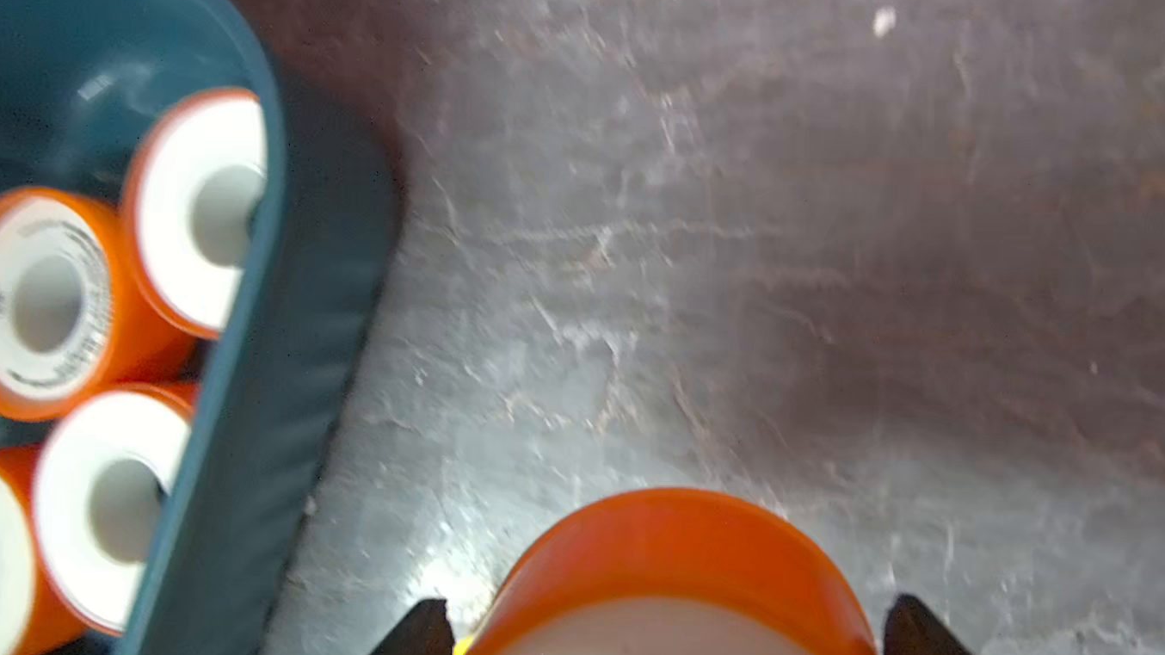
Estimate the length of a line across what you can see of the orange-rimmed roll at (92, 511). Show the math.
Real size ≈ 6.6 cm
Edges: (63, 599), (135, 384)
Size in pixels = √((135 - 63)² + (599 - 384)²) = 227 px
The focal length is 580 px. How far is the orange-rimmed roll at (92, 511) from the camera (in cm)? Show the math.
Distance = focal length × real size / size in pixels = 580 × 6.6 / 227 = 16.9 cm
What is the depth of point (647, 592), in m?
0.077
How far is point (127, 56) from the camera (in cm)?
20.9
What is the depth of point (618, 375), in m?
0.186
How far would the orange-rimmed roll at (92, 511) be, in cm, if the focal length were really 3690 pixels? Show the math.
Distance = focal length × real size / size in pixels = 3690 × 6.6 / 227 = 107.3 cm
